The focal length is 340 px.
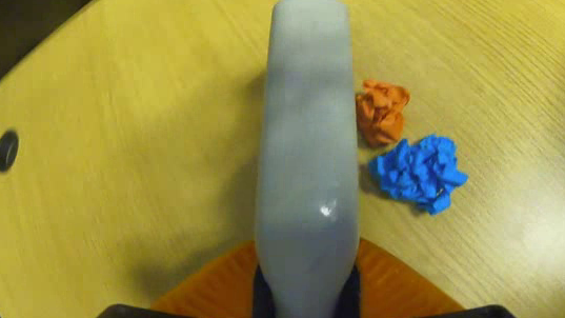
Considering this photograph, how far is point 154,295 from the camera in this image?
0.19m

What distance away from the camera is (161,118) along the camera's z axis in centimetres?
21.6

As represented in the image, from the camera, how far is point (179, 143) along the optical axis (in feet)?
0.68

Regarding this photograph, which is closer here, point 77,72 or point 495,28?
point 495,28

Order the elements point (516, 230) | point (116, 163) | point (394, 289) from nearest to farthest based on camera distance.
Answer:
point (394, 289) < point (516, 230) < point (116, 163)

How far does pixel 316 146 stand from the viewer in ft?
0.39

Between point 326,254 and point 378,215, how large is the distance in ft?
0.21

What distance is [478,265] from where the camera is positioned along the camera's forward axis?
14.6 centimetres

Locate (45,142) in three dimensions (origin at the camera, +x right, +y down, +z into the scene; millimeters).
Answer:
(-208, -3, 245)

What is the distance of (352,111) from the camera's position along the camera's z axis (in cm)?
12.8

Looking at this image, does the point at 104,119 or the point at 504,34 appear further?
the point at 104,119

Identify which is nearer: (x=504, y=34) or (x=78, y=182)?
(x=504, y=34)

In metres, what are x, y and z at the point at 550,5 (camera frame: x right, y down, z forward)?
(0.189, -0.108, 0.155)

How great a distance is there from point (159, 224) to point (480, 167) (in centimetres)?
18.6

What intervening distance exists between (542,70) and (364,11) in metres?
0.13

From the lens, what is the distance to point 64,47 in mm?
274

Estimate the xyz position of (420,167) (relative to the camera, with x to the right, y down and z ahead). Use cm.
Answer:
(6.6, 0.7, 15.5)

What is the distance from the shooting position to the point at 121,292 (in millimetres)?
192

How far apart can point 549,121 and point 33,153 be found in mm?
390

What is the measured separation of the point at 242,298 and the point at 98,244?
15.2 cm

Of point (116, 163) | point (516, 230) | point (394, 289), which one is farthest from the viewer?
point (116, 163)

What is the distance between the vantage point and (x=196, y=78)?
217mm

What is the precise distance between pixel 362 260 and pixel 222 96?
0.462 feet
